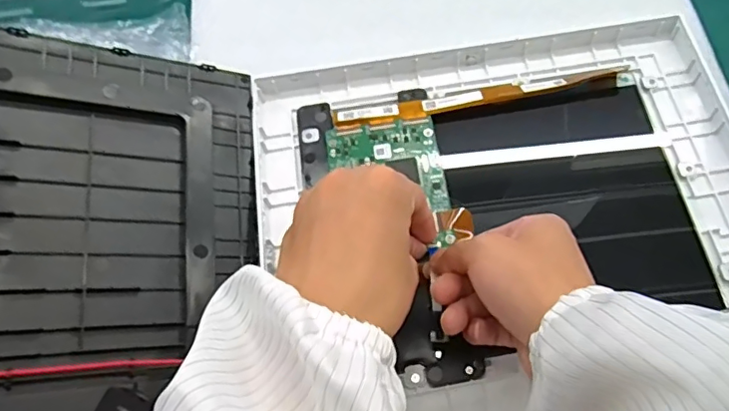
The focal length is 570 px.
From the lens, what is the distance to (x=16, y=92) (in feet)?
1.066

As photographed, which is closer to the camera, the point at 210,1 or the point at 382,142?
the point at 382,142

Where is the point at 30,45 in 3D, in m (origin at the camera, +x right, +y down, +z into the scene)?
(-0.180, -0.087, 0.335)

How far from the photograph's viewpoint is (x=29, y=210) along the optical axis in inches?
12.03

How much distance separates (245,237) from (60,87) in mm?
128

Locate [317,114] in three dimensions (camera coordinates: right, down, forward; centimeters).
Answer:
(-3.0, -6.2, 39.2)

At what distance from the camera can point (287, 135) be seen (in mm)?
391

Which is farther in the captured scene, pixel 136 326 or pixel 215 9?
pixel 215 9

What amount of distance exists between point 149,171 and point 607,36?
318mm

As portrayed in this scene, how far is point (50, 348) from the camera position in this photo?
291mm

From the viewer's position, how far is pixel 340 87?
402 mm

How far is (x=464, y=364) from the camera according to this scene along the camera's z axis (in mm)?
307

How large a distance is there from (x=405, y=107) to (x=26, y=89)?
214 mm

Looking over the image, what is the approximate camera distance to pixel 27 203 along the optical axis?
30.7 centimetres

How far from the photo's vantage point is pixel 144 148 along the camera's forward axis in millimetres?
347

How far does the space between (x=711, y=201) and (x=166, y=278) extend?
1.076 ft

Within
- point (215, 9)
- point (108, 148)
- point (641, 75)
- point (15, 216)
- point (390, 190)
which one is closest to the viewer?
point (390, 190)

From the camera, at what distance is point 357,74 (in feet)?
1.317

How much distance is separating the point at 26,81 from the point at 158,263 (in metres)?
0.119

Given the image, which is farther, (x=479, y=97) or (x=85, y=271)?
(x=479, y=97)

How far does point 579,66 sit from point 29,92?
0.338 metres

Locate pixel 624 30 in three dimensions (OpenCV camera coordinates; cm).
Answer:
(18.7, -12.6, 38.6)

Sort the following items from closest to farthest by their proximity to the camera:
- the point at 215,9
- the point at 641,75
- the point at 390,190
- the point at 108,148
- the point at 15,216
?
the point at 390,190 → the point at 15,216 → the point at 108,148 → the point at 641,75 → the point at 215,9
